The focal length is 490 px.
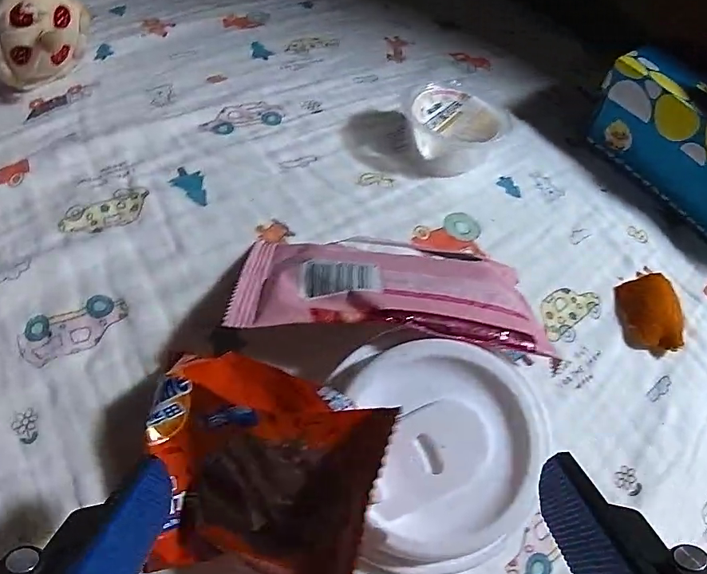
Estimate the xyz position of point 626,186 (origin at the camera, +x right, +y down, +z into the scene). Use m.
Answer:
(0.211, -0.082, 0.334)

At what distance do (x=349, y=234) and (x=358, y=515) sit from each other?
0.524 feet

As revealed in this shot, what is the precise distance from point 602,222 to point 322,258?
0.206 metres

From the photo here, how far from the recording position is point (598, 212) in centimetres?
30.4

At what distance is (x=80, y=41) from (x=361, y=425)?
13.54 inches

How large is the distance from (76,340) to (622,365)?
10.52 inches

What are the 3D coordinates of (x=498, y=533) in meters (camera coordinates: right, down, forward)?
(0.050, 0.084, 0.149)

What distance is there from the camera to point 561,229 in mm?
285

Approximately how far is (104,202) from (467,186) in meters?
0.210

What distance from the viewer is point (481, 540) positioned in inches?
5.82

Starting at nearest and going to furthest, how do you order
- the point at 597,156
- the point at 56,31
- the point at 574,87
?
1. the point at 56,31
2. the point at 597,156
3. the point at 574,87

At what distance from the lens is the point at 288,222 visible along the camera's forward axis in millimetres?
248

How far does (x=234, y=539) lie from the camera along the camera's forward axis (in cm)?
12.9

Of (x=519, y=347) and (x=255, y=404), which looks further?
(x=519, y=347)

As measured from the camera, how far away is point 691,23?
0.349m

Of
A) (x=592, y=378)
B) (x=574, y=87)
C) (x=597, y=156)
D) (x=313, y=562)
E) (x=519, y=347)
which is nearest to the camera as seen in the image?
(x=313, y=562)

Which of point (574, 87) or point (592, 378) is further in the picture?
point (574, 87)

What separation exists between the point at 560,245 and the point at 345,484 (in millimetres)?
214

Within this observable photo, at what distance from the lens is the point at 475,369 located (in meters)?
0.170

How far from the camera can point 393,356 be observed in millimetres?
169

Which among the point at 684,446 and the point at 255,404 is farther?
the point at 684,446

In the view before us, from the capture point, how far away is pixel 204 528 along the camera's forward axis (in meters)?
0.136

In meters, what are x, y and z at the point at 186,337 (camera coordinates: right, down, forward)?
(-0.071, 0.021, 0.200)
